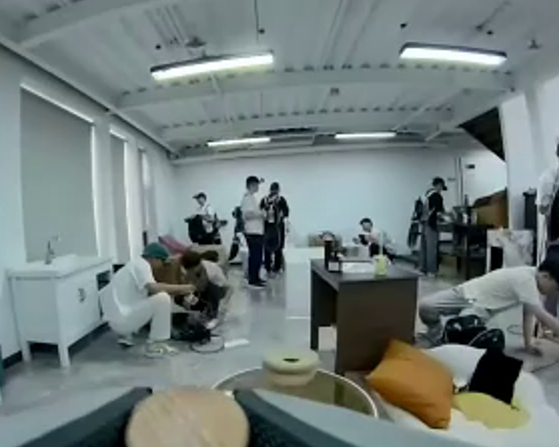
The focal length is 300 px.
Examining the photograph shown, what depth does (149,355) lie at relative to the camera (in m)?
2.091

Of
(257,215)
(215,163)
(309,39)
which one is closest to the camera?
(309,39)

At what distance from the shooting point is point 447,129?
526.3 cm

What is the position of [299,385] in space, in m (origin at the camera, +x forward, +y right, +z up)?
(1.110, 0.101, -0.624)

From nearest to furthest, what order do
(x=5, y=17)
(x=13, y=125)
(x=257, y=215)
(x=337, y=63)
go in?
(x=5, y=17) < (x=13, y=125) < (x=337, y=63) < (x=257, y=215)

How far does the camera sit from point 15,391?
1324 millimetres

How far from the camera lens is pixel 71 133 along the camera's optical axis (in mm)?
2922

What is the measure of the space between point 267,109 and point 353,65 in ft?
5.459

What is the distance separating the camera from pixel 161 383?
175.2cm

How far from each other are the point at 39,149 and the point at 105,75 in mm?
1205

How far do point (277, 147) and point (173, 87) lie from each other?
2214 mm

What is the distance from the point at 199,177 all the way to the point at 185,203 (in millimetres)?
547

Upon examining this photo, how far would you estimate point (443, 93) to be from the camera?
4.427 m

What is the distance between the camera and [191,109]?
14.482 feet

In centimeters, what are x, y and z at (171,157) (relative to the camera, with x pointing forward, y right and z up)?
(523.2, -193.0, 124.0)

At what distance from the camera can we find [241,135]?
200.76 inches

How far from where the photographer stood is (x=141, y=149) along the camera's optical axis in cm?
465.4

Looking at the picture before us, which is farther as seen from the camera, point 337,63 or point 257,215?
point 257,215

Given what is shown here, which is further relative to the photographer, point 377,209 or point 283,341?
point 377,209

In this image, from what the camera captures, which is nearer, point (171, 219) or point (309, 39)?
point (309, 39)

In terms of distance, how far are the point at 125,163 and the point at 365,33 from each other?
372.1 centimetres

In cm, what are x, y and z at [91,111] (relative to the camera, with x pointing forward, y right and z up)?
(323.2, -230.6, 148.6)

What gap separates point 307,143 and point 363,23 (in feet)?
8.898
